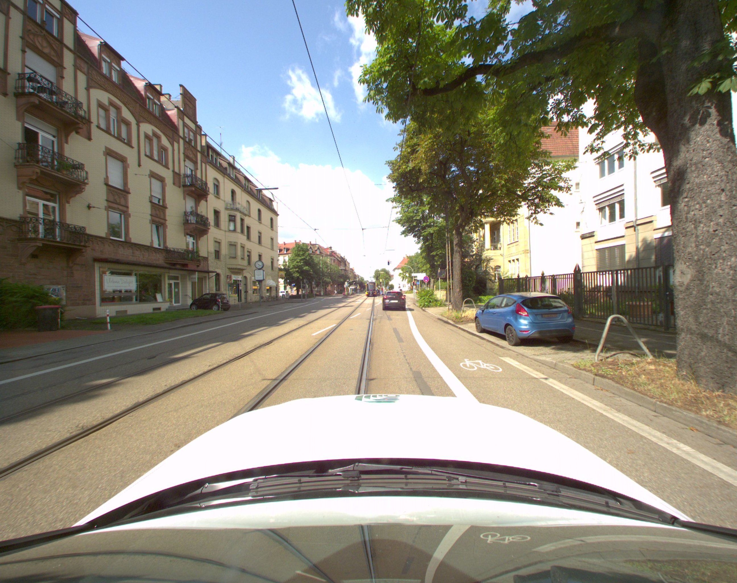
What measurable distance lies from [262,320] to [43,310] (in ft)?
28.1

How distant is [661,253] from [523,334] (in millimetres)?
17284

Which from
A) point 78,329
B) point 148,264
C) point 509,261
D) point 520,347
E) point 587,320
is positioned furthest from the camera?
point 509,261

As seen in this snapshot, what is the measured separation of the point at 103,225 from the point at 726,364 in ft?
86.6

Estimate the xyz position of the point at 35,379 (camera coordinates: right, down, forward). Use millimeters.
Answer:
(-6438, 1682, 5245)

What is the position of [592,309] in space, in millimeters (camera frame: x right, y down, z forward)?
(10527, 913, 13250)

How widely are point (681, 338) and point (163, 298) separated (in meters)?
28.9

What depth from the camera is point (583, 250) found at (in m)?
19.3

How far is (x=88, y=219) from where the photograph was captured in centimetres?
1674

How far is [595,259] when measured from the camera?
59.9 ft

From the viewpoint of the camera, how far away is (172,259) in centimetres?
2349

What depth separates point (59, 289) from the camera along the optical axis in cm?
1484

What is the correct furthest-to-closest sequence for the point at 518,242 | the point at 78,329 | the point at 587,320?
the point at 518,242 > the point at 78,329 > the point at 587,320

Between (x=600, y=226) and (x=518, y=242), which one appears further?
(x=518, y=242)

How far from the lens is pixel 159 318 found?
50.6 ft

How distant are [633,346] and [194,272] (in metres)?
30.8

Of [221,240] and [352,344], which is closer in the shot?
[352,344]

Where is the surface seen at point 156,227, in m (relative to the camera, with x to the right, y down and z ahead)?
(-19.16, -5.40, 24.35)

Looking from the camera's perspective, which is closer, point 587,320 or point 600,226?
point 587,320

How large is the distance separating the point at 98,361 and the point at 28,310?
986 centimetres

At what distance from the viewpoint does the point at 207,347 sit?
804 cm

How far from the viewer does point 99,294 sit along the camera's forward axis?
17223 mm

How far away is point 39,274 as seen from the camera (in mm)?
14214
